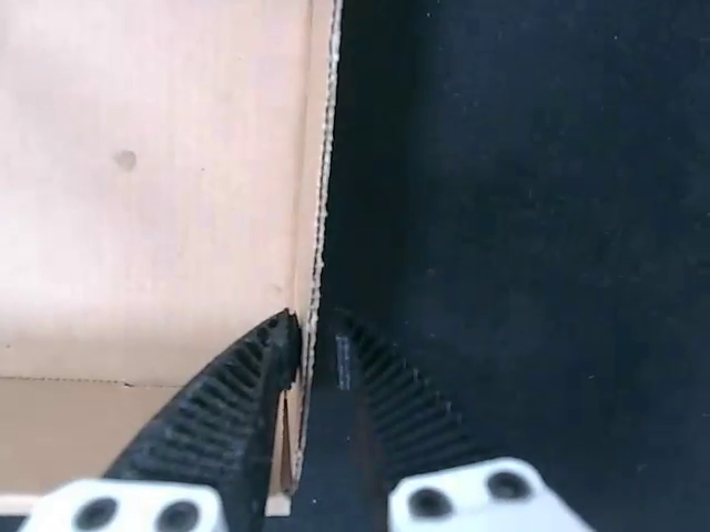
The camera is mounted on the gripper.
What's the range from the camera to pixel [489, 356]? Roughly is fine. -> 18 cm.
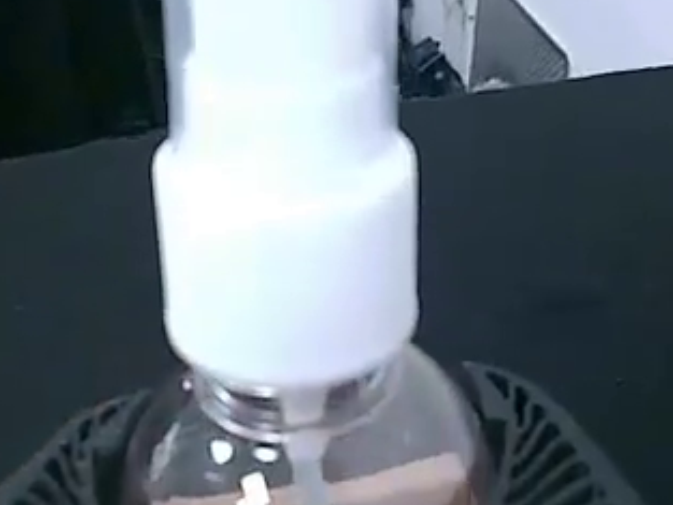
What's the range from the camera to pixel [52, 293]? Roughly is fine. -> 28 cm.
